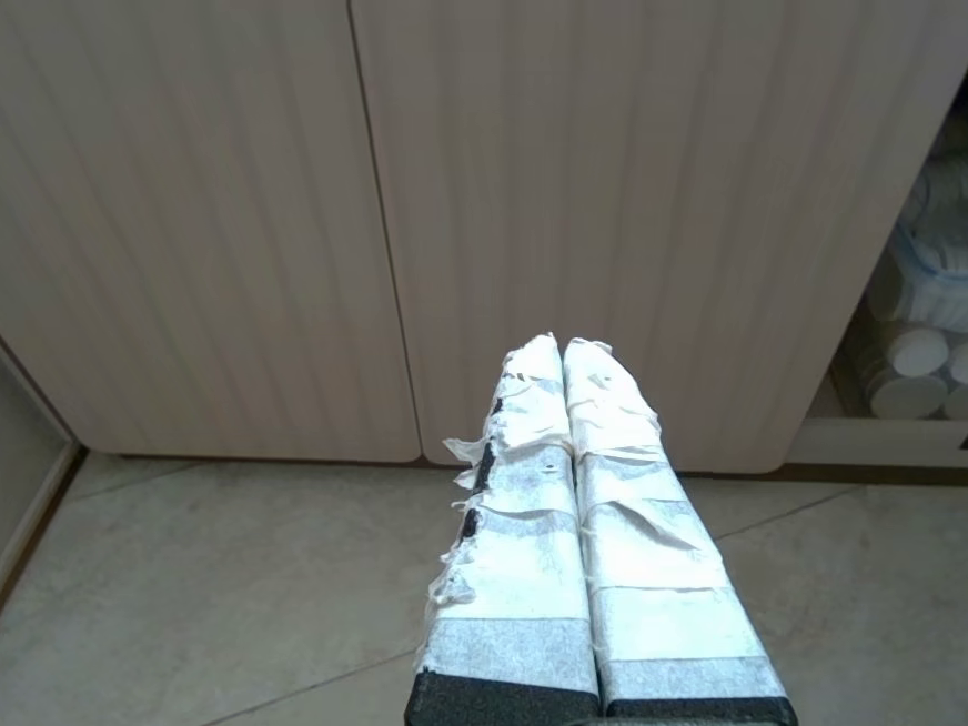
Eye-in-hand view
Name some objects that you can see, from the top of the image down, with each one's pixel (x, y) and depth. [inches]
- white paper cup: [909, 350]; 30.1 in
- white paper cup: [890, 394]; 32.3 in

